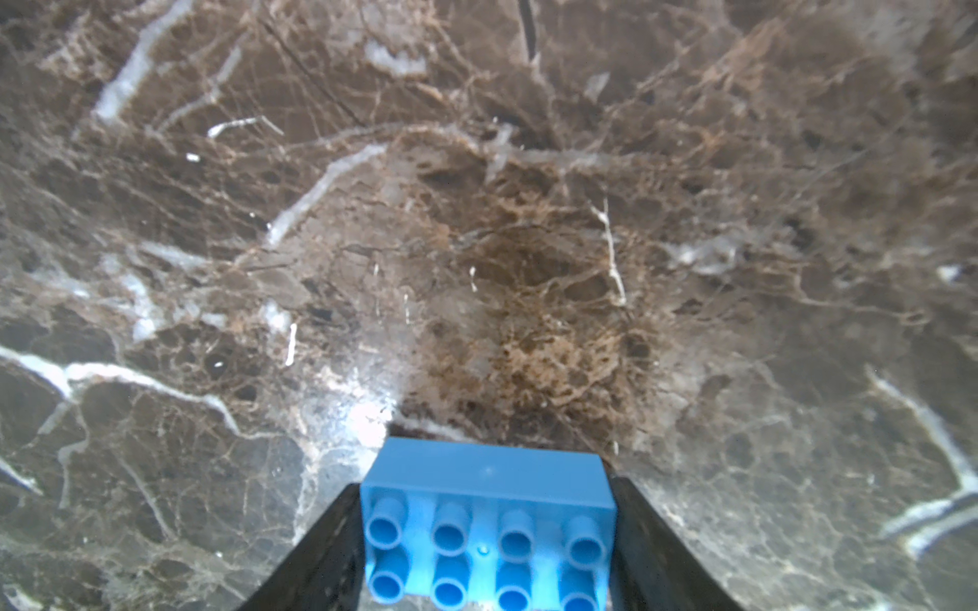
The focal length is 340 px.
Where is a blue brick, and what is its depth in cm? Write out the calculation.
Position in the image: (490, 525)
Opposite edges: (363, 519), (613, 540)
Apparent span = sqrt((613 - 363)**2 + (540 - 519)**2) = 251 px
Actual span ~ 6.0 cm
Distance from the camera = focal length * actual span / apparent span = 340 * 6.0 / 251 = 8.1 cm
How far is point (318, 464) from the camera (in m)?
0.110
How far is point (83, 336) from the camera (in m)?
0.107
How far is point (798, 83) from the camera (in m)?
0.077
